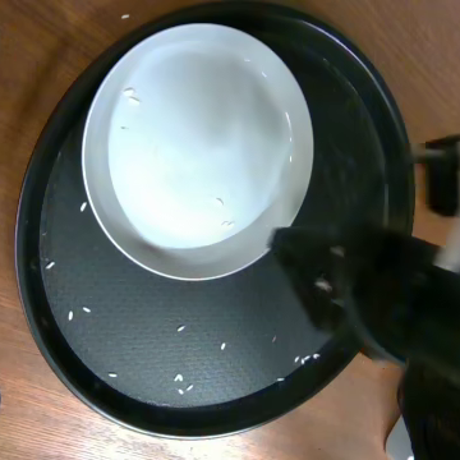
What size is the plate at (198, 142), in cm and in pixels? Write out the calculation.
True size ~ 19.4 cm
Opposite edges: (197, 24), (197, 279)
Size in pixels = 279 - 24 = 255 px
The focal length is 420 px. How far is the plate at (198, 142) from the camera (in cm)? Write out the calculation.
Distance = focal length * true size / size in pixels = 420 * 19.4 / 255 = 32.0 cm
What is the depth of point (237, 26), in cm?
31.0
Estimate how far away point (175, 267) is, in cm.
33.9
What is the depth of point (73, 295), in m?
0.310
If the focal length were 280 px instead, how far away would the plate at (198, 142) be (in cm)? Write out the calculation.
Distance = focal length * true size / size in pixels = 280 * 19.4 / 255 = 21.3 cm
